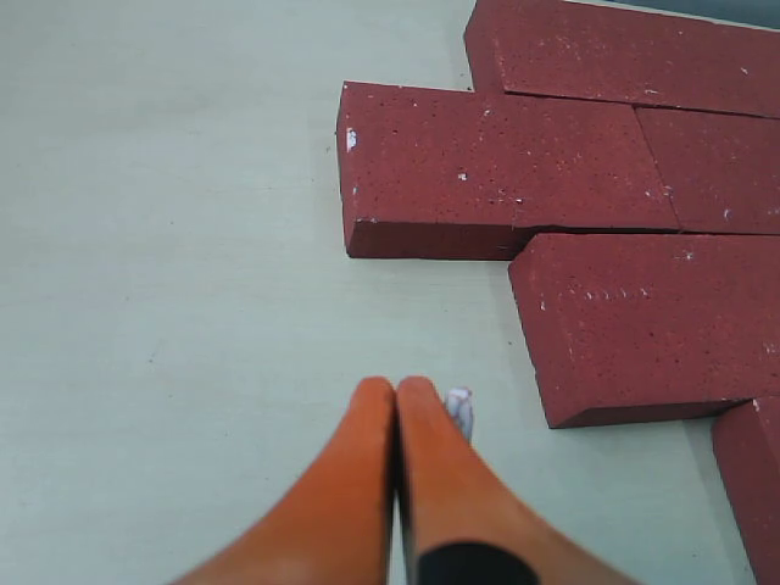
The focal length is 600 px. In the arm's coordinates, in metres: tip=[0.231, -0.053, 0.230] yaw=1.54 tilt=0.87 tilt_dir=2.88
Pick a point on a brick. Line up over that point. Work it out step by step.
Brick: pixel (648, 328)
Where the gripper would land: (269, 521)
Gap right in the picture ≈ 0.224 m
Gap up in the picture ≈ 0.115 m
Picture right, in the arm's axes = (cos(yaw), sin(yaw)) = (cos(1.54), sin(1.54)) = (0.031, 1.000)
Picture up, in the arm's axes = (-sin(yaw), cos(yaw)) = (-1.000, 0.031)
Move = gap right × picture right + gap up × picture up = 0.224 × (0.031, 1.000) + 0.115 × (-1.000, 0.031) = (-0.108, 0.228) m
Goal = tip + move = (0.231, -0.053) + (-0.108, 0.228) = (0.123, 0.175) m
Length of the move = √((-0.108)² + 0.228²) = 0.252 m
Lined up already (within 0.02 m)? 0.252 ≥ 0.02, so no
